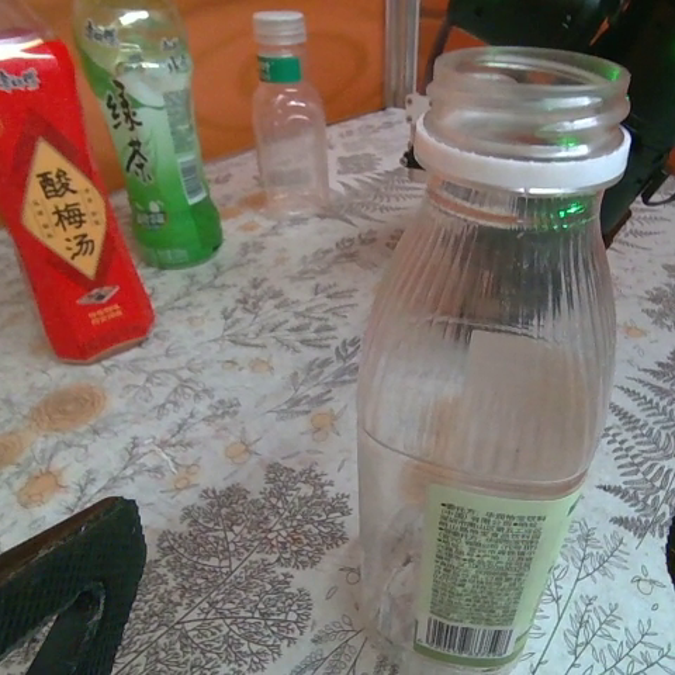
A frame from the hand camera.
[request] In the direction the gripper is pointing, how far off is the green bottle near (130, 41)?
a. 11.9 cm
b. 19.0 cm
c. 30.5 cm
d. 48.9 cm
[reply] c
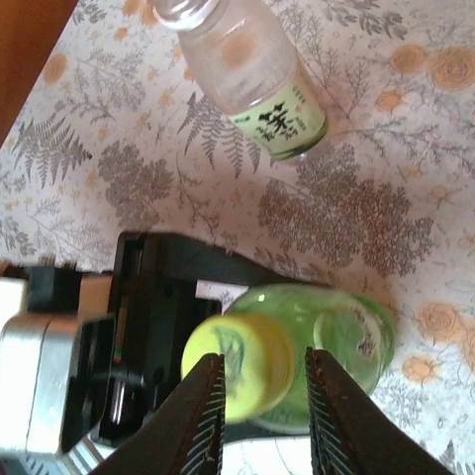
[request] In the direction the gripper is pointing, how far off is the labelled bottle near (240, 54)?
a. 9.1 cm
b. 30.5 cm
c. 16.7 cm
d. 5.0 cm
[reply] c
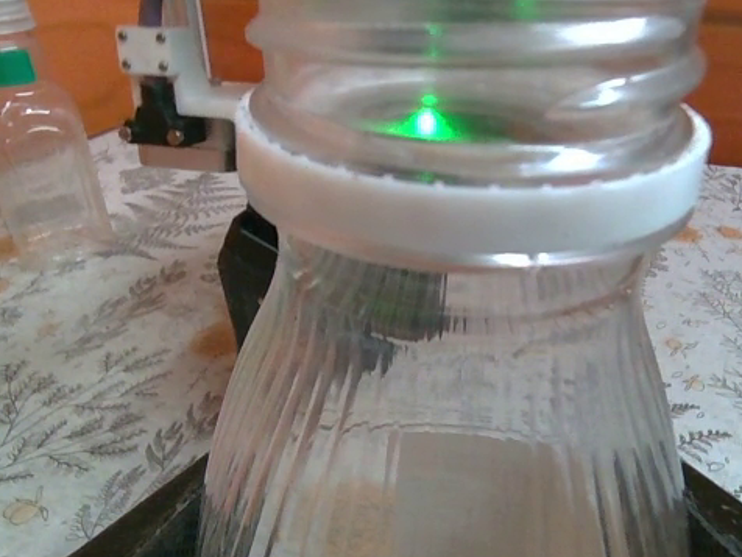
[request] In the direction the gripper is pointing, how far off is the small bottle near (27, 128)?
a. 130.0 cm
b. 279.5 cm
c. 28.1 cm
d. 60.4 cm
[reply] c
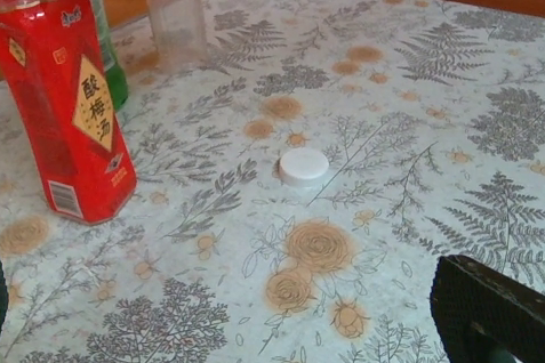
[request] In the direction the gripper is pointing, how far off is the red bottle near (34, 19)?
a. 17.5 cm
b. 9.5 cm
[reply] a
